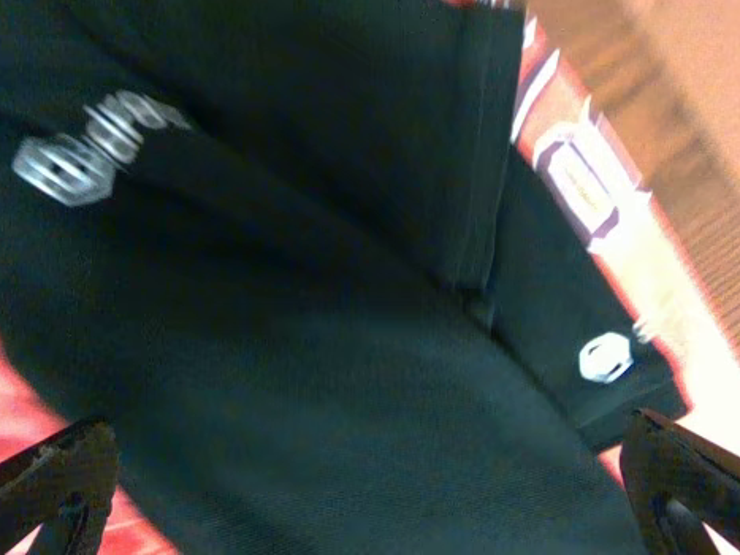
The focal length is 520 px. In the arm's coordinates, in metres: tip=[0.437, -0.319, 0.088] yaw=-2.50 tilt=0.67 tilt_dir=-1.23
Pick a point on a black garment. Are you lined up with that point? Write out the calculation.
Black garment: at (292, 333)
Where the gripper would land if lowered vertically: (311, 420)
Error right in the image ~ -0.008 m
Error up in the image ~ 0.028 m
Image right, in the arm's axes = (cos(yaw), sin(yaw)) = (cos(-2.50), sin(-2.50)) = (-0.801, -0.598)
Image up, in the arm's axes = (-sin(yaw), cos(yaw)) = (0.598, -0.801)
Move = error right * image right + error up * image up = -0.008 * (-0.801, -0.598) + 0.028 * (0.598, -0.801) = (0.023, -0.018) m
New position = tip + move = (0.437, -0.319) + (0.023, -0.018) = (0.460, -0.337) m
Length of the move = sqrt(0.023**2 + (-0.018)**2) = 0.029 m
Lined up (within 0.02 m)? 0.029 >= 0.02, so no
